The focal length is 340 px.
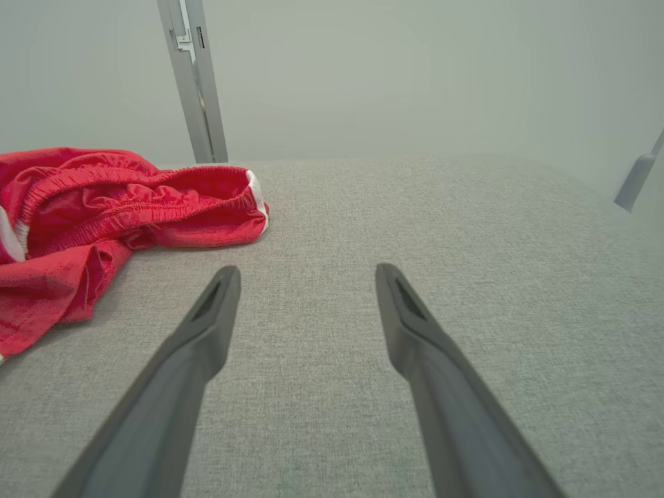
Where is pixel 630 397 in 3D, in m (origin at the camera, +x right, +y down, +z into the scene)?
(0.159, 0.079, 0.192)

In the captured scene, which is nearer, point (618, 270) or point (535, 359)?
point (535, 359)

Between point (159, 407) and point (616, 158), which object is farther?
point (616, 158)

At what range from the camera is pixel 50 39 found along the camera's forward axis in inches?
21.94

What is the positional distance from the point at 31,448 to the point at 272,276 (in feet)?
0.54

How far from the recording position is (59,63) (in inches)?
22.93

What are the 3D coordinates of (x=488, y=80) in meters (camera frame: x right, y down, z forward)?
(0.304, -0.328, 0.690)

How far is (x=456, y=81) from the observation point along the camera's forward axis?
0.69m

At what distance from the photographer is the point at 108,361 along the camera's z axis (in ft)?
0.61

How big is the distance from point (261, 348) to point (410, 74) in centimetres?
64.4

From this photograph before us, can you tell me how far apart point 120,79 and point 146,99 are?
5.6cm

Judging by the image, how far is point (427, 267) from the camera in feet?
0.86

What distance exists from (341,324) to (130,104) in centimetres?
68.3

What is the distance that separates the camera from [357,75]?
26.11 inches

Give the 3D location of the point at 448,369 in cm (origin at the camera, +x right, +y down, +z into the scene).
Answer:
(2.4, 2.5, 7.3)

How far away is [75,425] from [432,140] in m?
0.76

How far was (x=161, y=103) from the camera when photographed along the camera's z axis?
0.65 meters

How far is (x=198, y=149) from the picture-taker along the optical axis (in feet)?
2.35

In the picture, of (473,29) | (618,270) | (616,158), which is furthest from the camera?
(616,158)

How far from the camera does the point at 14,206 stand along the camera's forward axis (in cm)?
19.3

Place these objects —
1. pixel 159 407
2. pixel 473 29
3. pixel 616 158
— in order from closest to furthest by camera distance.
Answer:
pixel 159 407 < pixel 473 29 < pixel 616 158

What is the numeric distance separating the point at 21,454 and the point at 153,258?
0.14 metres

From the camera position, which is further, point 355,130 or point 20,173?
point 355,130
